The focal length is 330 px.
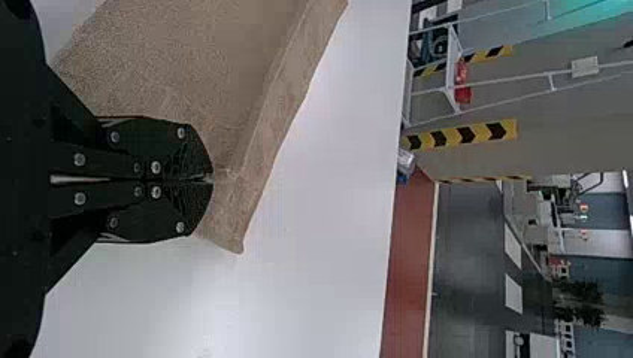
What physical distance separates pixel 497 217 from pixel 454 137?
161.38 inches

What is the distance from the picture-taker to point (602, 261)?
11241 mm

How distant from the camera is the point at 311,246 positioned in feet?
1.30

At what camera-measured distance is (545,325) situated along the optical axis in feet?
30.15

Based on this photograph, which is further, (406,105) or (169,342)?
(406,105)

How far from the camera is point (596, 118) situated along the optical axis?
1.81 metres

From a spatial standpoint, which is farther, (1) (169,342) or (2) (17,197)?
(1) (169,342)

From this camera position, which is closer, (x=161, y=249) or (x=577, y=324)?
(x=161, y=249)

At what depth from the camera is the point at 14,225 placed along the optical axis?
0.329ft

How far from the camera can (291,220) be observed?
37.2 centimetres

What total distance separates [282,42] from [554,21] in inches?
99.41

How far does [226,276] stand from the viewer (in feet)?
0.98

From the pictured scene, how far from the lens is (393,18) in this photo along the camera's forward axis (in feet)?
2.10

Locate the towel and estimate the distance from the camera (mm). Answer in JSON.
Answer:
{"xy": [194, 82], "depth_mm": 283}

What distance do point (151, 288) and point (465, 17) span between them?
120.49 inches

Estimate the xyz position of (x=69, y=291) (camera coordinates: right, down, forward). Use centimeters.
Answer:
(-16.2, 7.3, 20.6)

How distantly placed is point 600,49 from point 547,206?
6.36 m

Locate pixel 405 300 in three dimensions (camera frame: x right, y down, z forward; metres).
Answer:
(0.633, 0.928, 2.436)
